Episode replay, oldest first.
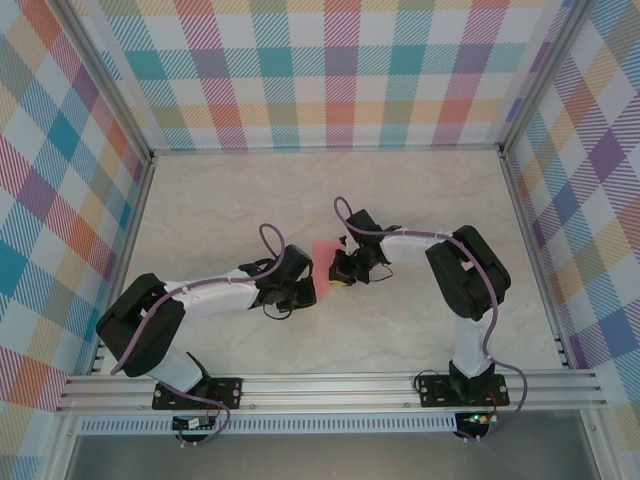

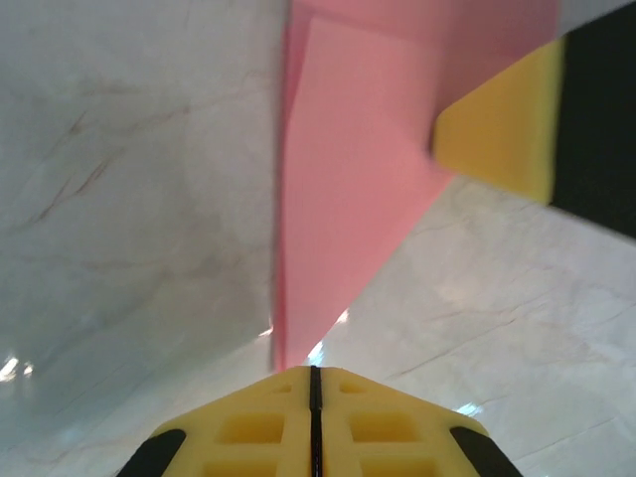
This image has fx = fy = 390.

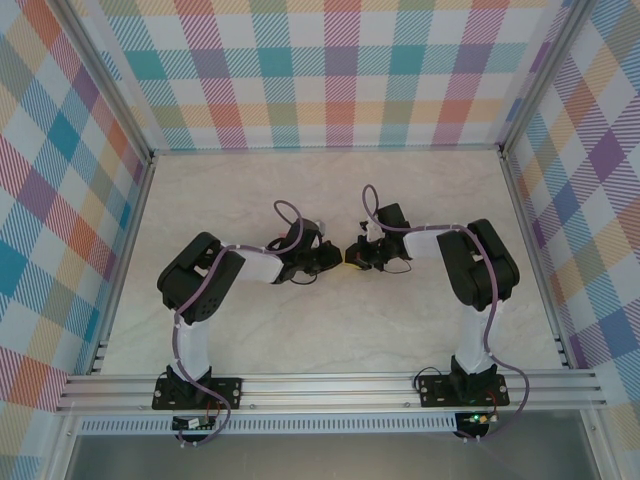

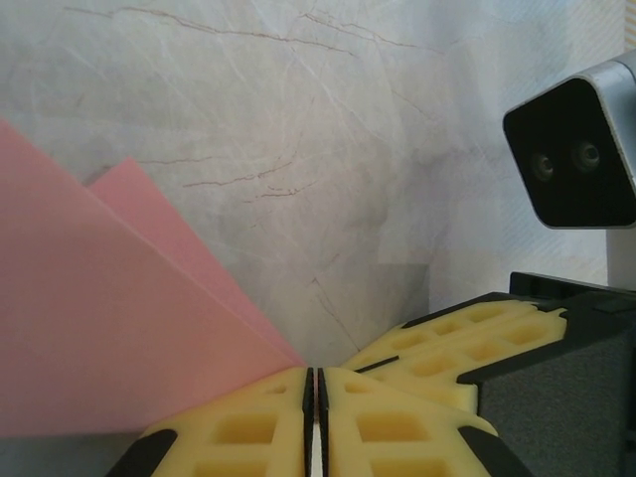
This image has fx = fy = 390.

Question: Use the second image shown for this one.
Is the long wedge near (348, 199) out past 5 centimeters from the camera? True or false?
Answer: True.

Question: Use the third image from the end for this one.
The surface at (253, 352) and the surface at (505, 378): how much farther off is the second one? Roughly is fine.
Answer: 5 centimeters.

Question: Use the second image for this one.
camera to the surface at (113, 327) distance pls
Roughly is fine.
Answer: 9 centimeters.

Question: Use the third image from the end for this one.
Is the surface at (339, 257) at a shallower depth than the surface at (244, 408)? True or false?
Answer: False.

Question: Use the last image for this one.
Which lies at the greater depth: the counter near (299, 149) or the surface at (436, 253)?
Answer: The surface at (436, 253).

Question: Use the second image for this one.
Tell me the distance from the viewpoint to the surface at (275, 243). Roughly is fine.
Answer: 10 centimeters.

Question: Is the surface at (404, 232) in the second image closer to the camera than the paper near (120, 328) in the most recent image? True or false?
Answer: False.

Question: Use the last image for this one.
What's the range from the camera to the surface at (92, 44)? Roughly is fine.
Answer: 6 centimeters.

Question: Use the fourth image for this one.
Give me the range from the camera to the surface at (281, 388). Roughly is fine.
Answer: 8 centimeters.

